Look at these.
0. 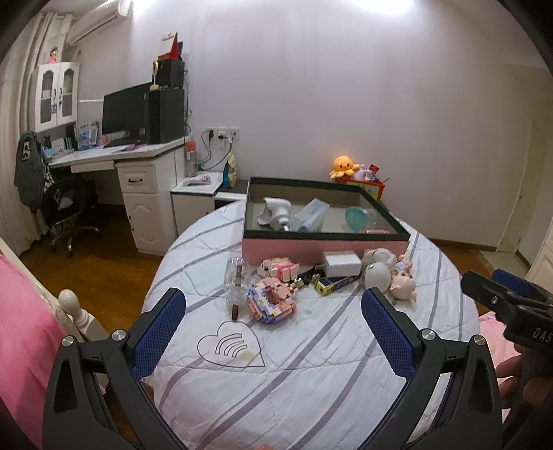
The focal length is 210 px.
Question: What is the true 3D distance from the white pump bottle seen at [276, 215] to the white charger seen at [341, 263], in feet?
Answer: 0.5 feet.

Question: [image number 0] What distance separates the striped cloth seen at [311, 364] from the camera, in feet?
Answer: 0.6 feet.

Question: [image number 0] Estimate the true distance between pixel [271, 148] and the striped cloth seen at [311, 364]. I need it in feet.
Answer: 4.8 feet.

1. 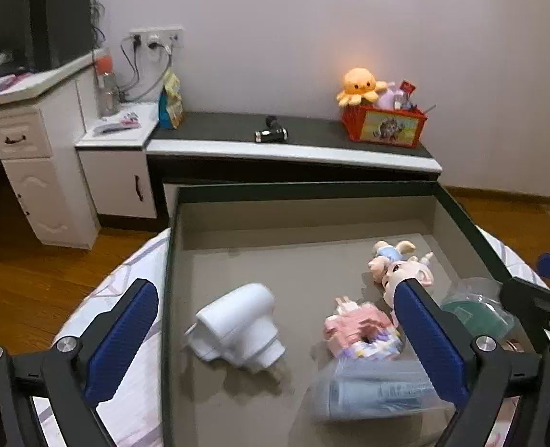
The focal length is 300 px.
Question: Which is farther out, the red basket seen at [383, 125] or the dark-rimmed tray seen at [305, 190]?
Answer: The red basket.

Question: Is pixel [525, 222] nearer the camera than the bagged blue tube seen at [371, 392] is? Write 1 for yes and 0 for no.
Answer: 0

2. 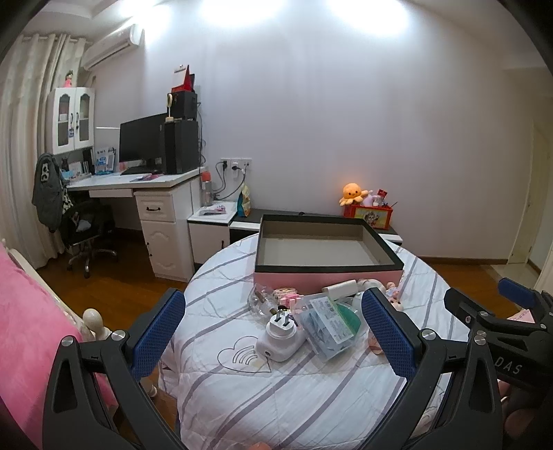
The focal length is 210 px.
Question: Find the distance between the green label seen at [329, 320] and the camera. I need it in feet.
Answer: 0.8 feet.

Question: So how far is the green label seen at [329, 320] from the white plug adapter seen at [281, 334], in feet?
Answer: 0.2 feet.

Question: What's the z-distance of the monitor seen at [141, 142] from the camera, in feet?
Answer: 4.6 feet.

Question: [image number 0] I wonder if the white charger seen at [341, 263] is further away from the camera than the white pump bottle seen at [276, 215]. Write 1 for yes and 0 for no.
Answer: 0

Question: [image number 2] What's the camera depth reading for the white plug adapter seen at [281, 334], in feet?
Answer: 0.8 feet.

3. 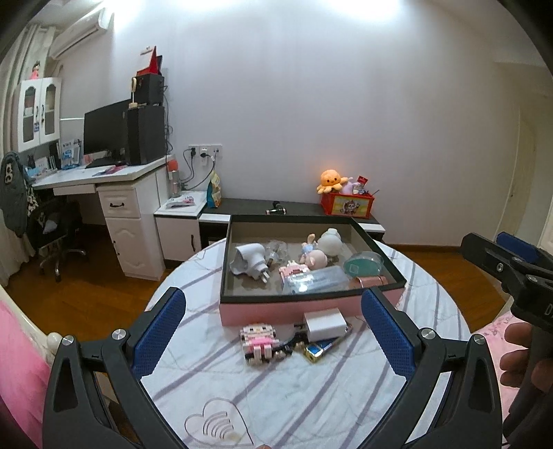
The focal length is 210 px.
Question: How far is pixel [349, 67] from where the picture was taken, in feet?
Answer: 3.6 feet.

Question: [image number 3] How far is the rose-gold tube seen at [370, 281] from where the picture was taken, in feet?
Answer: 1.0 feet.

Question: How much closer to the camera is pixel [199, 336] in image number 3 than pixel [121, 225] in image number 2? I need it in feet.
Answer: 5.5 feet.

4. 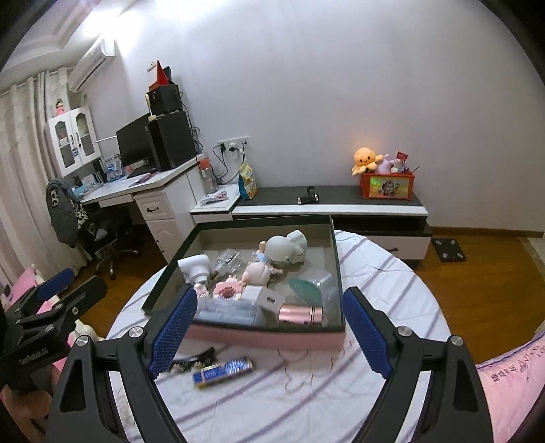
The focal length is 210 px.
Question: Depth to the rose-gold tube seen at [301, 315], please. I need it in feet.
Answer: 0.7 feet.

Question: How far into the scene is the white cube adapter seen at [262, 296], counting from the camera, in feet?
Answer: 0.8 feet.

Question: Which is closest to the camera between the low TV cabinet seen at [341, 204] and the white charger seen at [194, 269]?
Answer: The white charger.

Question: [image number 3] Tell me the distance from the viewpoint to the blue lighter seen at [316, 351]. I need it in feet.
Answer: 0.7 feet.

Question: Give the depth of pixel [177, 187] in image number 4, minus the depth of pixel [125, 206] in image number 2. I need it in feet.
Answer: -2.0 feet.

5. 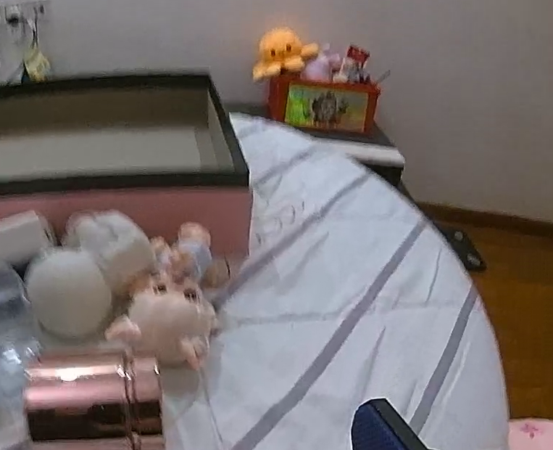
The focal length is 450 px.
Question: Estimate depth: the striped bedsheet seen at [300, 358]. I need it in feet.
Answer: 0.7 feet.

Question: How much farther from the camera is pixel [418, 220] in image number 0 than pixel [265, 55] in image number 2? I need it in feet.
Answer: 1.5 feet.

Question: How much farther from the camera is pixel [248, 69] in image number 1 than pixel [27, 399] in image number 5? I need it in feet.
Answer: 3.3 feet.

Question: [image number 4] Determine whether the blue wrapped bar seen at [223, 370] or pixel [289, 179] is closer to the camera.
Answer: The blue wrapped bar seen at [223, 370].

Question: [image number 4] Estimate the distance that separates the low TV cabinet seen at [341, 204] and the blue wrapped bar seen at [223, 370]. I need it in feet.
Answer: 3.5 feet.

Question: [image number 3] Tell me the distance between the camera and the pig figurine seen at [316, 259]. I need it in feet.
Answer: 1.2 feet.

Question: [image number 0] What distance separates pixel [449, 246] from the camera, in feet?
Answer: 5.7 feet.

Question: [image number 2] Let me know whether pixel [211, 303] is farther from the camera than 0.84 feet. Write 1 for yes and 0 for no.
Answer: 1

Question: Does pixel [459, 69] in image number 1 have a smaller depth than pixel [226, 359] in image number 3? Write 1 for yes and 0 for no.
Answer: 0

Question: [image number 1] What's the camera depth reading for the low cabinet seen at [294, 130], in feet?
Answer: 3.8 feet.

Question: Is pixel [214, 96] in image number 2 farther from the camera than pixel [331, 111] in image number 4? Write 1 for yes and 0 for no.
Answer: 1

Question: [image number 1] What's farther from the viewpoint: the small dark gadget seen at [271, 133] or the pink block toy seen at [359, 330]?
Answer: The small dark gadget.

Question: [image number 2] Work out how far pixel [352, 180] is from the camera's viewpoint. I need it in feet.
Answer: 4.9 feet.

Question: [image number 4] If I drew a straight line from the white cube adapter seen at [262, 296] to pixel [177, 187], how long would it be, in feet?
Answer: 3.8 feet.

